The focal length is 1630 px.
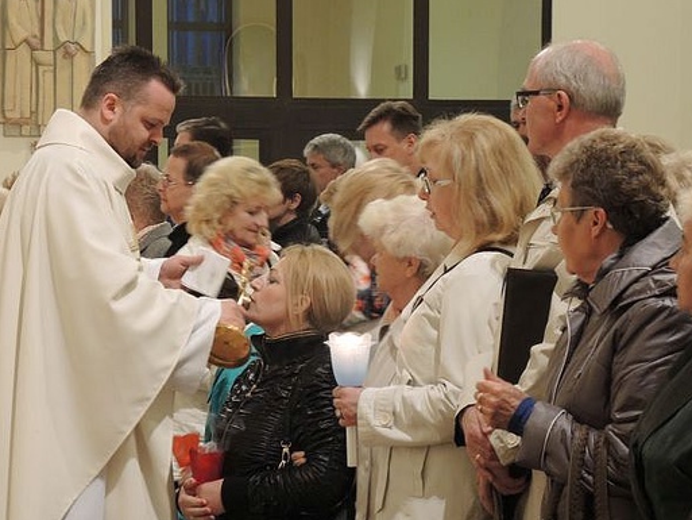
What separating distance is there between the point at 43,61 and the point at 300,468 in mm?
8200

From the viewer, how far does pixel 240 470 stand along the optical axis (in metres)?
4.71

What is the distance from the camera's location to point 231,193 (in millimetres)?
5943

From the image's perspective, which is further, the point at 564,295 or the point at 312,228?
the point at 312,228

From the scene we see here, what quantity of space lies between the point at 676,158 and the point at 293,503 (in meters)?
1.43

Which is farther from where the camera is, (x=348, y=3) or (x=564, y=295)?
(x=348, y=3)

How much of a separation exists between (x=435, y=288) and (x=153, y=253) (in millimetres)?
2696

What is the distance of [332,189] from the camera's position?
24.8 ft

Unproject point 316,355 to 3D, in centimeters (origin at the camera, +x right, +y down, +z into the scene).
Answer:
(-9, 28, 478)

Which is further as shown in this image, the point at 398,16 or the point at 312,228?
the point at 398,16

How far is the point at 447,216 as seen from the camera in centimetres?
449

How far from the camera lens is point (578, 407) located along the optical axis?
371 cm

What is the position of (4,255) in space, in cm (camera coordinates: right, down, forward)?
(-92, -1, 439)

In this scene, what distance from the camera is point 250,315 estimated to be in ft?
15.7

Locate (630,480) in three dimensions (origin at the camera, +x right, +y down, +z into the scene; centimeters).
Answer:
(60, 47, 345)

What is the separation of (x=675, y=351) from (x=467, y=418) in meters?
0.73

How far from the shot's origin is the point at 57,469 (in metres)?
4.24

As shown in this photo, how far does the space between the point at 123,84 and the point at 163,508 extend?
119 centimetres

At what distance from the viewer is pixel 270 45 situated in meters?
15.1

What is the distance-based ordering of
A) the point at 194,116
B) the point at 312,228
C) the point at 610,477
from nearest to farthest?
the point at 610,477 → the point at 312,228 → the point at 194,116

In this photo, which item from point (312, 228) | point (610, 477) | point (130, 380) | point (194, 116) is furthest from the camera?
point (194, 116)

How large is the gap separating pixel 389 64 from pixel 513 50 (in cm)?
117

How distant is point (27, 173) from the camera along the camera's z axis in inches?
176
